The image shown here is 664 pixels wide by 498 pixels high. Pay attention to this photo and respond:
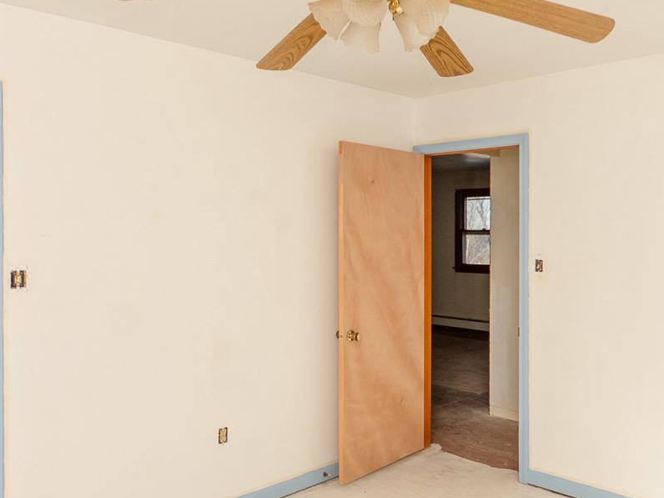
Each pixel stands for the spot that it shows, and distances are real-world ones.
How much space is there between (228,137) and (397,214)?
127 centimetres

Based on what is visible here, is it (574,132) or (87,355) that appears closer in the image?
(87,355)

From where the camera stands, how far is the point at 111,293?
309 centimetres

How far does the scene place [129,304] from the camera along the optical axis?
124 inches

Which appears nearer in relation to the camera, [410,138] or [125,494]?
[125,494]

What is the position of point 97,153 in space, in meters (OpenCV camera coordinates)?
(-1.05, -0.43, 3.05)

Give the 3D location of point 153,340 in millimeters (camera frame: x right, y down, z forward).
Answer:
(-859, 451, 3236)

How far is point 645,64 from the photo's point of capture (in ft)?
11.3

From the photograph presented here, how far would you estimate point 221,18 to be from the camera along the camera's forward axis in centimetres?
290

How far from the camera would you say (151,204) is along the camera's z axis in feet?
10.6

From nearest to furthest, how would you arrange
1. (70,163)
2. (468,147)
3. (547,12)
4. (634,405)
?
(547,12)
(70,163)
(634,405)
(468,147)

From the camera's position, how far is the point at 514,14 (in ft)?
5.58

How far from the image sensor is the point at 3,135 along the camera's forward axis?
2.77 m

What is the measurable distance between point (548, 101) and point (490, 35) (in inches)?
37.1

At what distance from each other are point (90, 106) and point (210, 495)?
2.03m

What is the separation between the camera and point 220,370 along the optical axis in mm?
3518

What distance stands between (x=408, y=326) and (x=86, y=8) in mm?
2658

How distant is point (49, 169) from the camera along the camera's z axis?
9.52ft

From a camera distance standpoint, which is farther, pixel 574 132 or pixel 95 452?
pixel 574 132

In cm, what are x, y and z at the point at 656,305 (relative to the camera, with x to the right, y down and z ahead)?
(172, 30, 342)

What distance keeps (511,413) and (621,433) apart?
5.62 feet

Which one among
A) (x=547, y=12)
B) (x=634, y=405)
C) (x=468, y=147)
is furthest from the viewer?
(x=468, y=147)

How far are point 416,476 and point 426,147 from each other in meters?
2.18
